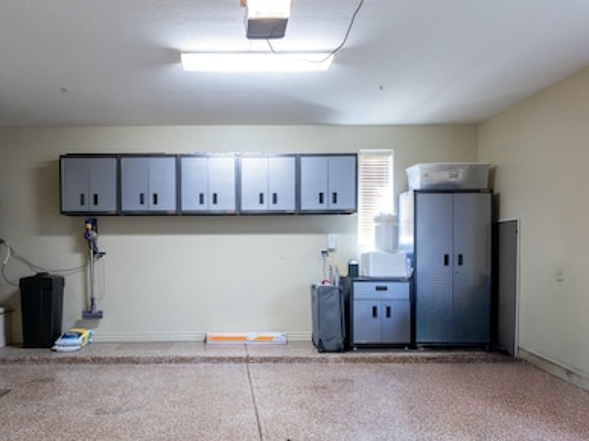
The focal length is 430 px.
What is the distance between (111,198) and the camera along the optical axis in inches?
191

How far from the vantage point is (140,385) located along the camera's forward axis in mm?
3646

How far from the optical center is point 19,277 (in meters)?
4.87

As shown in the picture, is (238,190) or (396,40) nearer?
(396,40)

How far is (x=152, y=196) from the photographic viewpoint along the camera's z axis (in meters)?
4.95

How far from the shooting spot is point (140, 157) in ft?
16.3

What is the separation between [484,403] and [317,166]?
299 centimetres

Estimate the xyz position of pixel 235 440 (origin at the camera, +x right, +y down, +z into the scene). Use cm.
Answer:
(-39, 144, 264)

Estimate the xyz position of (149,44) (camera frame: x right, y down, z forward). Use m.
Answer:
(-1.15, -1.37, 3.34)

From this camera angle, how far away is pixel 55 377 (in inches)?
147

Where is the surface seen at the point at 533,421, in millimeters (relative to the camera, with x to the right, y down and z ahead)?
(1698, 1480, 3298)

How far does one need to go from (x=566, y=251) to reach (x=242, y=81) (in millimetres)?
3433

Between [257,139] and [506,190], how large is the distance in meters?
2.96

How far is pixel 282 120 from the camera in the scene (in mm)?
5447

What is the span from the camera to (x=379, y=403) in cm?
350

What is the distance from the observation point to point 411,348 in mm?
5092

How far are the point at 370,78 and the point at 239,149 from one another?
1.88 m

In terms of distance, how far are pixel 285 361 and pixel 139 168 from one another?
111 inches

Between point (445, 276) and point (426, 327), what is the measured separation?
628mm

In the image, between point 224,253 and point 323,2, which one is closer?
point 323,2

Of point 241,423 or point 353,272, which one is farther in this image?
point 353,272

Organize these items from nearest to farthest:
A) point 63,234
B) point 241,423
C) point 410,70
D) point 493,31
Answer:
point 241,423 → point 493,31 → point 410,70 → point 63,234

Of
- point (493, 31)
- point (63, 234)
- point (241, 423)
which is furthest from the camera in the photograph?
point (63, 234)
